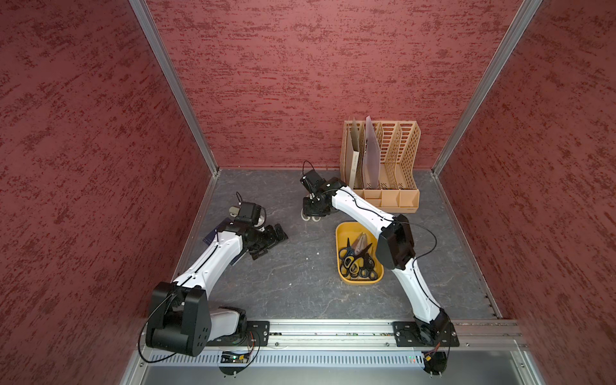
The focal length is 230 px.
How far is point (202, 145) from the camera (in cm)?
112.1
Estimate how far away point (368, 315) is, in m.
0.797
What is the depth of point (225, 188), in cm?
115.8
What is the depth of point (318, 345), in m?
0.746
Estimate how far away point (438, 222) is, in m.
1.043
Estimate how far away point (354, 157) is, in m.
0.888
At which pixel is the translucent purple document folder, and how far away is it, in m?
(372, 176), 1.190 m
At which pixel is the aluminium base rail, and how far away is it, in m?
(296, 333), 0.772 m
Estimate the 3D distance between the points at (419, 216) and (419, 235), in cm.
10.2
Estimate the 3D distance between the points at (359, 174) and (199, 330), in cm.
73.5
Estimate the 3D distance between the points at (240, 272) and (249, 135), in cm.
61.7
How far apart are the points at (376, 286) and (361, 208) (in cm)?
40.4
